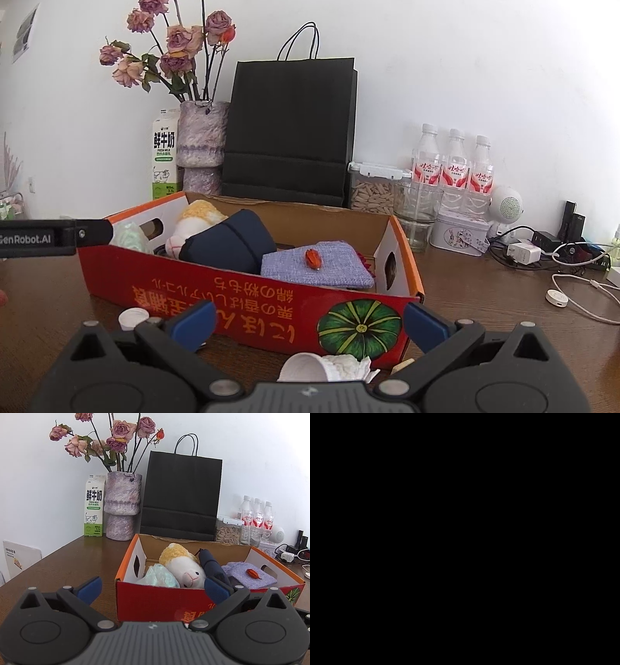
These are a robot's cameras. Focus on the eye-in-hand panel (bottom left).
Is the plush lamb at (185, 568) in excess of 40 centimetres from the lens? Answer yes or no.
No.
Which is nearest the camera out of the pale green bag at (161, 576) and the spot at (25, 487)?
pale green bag at (161, 576)
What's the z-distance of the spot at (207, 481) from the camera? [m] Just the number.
0.492
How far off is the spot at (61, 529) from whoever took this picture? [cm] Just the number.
68.9
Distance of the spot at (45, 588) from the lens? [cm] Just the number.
23.7
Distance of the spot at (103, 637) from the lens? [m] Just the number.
0.049
